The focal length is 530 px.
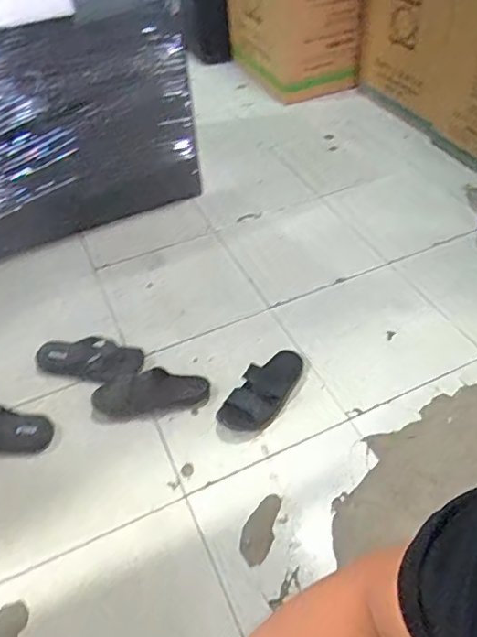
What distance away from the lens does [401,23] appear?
6.314 ft

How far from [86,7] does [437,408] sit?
4.333 ft

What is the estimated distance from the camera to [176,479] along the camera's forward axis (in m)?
1.132

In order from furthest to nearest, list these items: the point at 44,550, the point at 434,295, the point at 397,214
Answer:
the point at 397,214 > the point at 434,295 > the point at 44,550

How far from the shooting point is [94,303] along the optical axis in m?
1.532

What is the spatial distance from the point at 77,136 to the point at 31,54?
0.250 m

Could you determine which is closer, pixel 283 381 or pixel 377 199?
pixel 283 381

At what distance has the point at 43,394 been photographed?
1.286 m

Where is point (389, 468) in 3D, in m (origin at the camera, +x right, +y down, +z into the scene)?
(0.318, 0.313, 1.107)

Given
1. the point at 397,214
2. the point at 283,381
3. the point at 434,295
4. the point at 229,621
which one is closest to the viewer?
the point at 229,621

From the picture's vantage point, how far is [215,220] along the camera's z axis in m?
1.779

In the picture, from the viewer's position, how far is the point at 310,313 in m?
1.416

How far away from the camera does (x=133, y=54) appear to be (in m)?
1.471

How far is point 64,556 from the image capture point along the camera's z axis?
3.410 ft

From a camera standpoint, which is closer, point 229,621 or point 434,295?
point 229,621

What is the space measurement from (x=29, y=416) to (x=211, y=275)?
630 mm

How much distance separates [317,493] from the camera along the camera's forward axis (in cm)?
109.0

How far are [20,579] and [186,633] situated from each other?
13.12 inches

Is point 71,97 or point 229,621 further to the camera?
point 71,97

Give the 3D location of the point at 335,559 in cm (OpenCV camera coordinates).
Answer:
(18.6, 45.8, 101.1)

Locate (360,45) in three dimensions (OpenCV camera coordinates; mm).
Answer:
(513, -1147, 2170)

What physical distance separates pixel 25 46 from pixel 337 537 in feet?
4.581

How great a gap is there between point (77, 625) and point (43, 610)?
7.2cm
